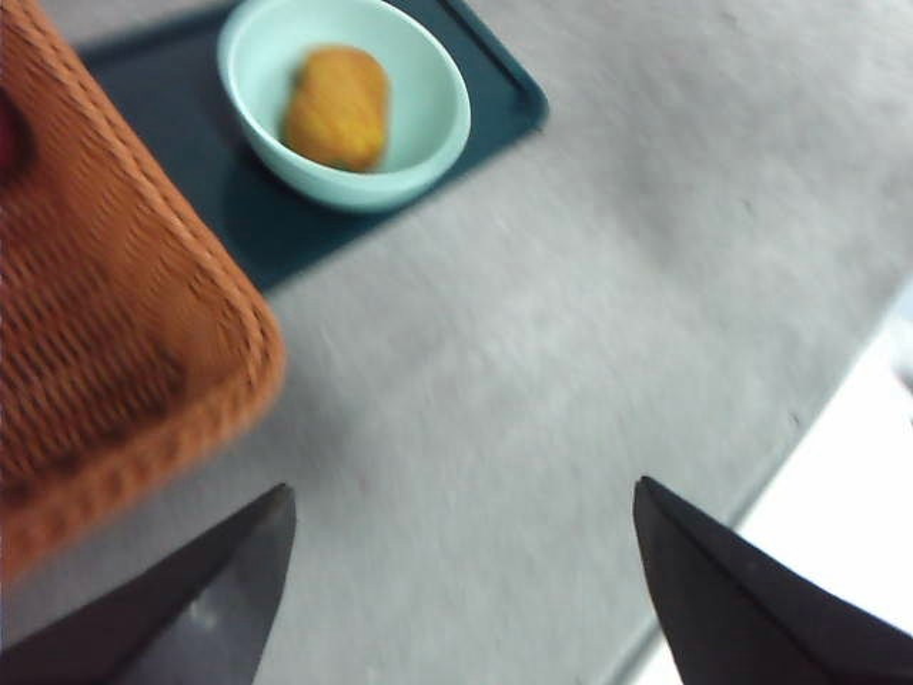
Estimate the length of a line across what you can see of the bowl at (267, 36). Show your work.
Real size ≈ 11.6 cm
Edge pixels: (234, 106), (470, 106)
Apparent size = 470 − 234 = 236 px
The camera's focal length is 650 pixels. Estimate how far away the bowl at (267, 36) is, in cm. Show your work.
Depth = focal length × real size ÷ apparent size = 650 × 11.6 ÷ 236 = 31.9 cm
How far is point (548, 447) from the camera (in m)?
0.35
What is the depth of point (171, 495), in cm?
28.1
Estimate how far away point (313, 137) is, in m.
0.33
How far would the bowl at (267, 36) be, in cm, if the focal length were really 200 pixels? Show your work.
Depth = focal length × real size ÷ apparent size = 200 × 11.6 ÷ 236 = 9.8 cm
